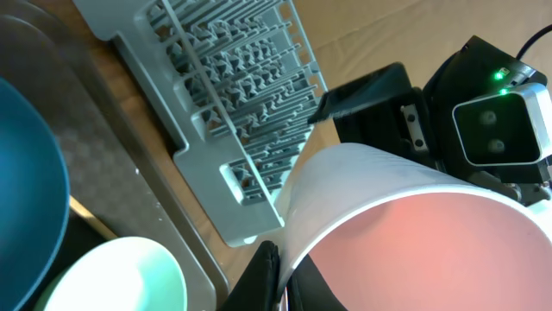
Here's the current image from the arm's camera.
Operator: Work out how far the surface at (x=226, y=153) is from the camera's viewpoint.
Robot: Approximately 0.341 m.
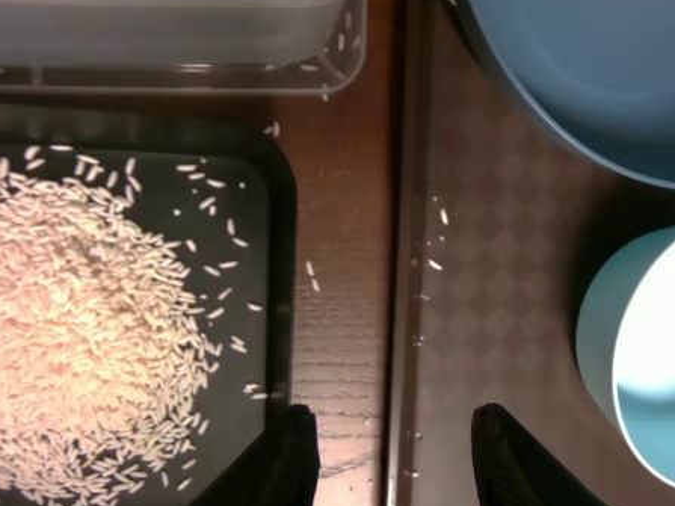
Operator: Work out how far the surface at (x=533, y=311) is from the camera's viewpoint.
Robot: Approximately 0.223 m.
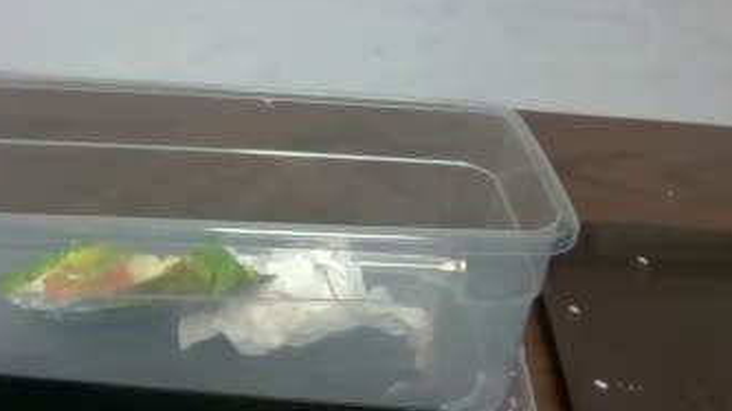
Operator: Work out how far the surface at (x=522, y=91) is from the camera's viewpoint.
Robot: Approximately 0.615 m.
